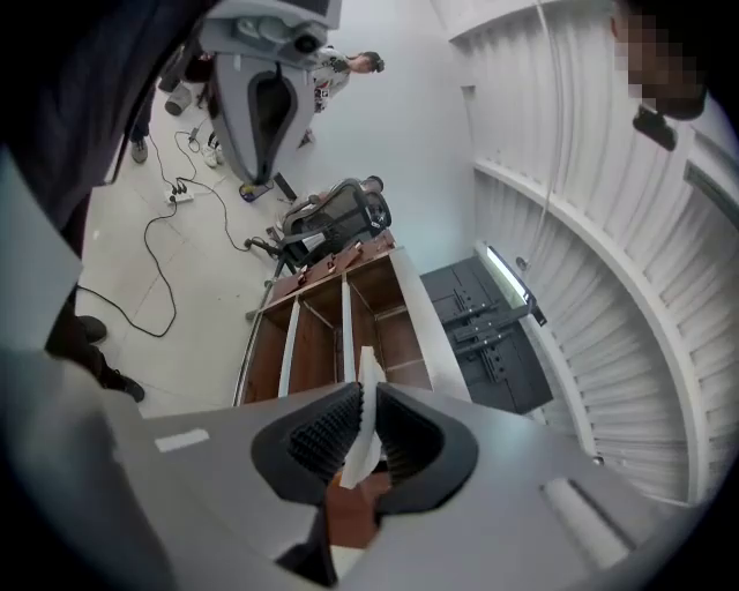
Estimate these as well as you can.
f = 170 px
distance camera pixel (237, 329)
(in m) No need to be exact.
About 0.92 m from the camera.
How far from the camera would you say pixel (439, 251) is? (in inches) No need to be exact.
Around 121 in.
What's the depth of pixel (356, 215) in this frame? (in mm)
I'd estimate 1114 mm.
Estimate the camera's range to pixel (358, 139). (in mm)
Somewhere near 1718 mm.
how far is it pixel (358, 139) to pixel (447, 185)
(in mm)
That's roughly 1429 mm.
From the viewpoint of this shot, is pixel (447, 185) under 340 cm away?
Yes.
